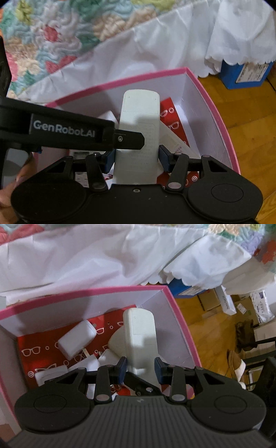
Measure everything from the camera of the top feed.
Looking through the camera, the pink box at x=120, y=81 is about 21 centimeters away.
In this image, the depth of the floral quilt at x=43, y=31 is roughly 16 centimeters.
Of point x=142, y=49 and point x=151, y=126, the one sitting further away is point x=142, y=49.
